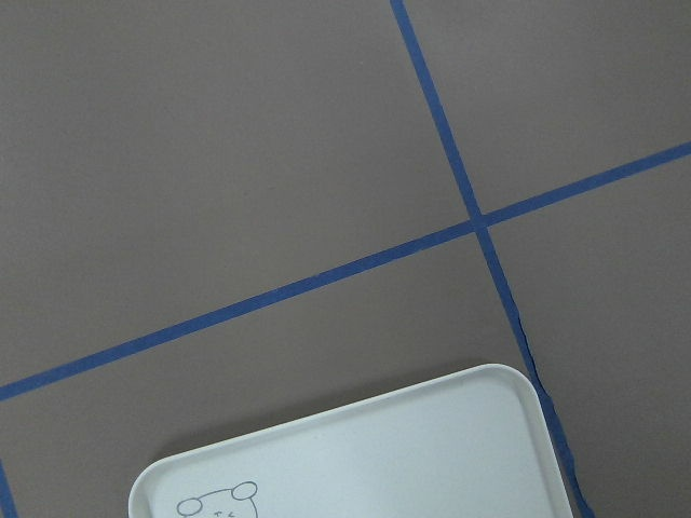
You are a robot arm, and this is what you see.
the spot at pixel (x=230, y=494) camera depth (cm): 37.0
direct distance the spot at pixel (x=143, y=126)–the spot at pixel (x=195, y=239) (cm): 9.7
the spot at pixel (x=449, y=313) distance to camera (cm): 38.8
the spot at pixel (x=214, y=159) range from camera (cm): 39.0
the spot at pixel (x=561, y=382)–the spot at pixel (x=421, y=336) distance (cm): 11.4
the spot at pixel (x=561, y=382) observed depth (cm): 38.7
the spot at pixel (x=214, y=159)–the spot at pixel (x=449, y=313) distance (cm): 21.8
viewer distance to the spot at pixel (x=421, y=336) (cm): 38.6
